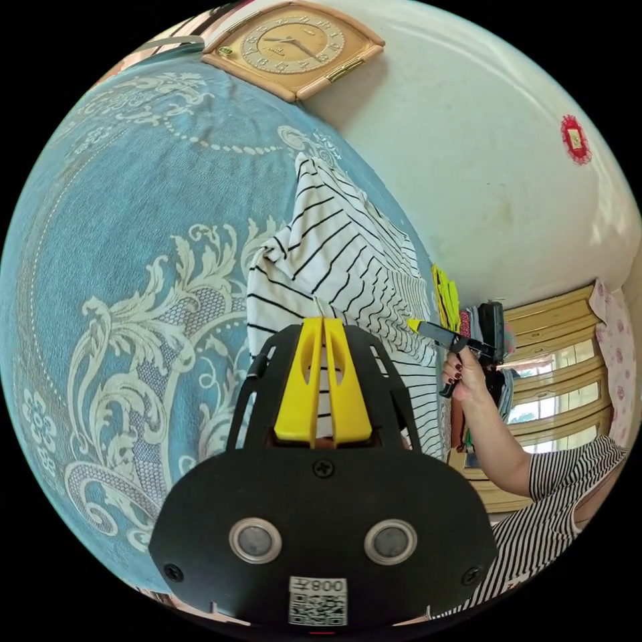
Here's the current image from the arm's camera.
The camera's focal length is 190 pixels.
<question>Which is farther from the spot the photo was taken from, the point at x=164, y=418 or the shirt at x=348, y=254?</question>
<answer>That would be the shirt at x=348, y=254.</answer>
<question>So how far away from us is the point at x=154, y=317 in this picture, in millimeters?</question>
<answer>I'd estimate 153 millimeters.</answer>
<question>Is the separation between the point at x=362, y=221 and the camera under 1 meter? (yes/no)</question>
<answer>yes</answer>
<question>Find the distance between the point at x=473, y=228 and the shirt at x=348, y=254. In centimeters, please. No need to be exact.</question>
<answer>My estimate is 145 centimeters.</answer>
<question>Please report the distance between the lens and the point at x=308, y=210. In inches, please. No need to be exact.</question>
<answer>The point at x=308, y=210 sits about 13 inches away.</answer>
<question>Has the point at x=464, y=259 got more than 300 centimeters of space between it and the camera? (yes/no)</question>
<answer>no</answer>
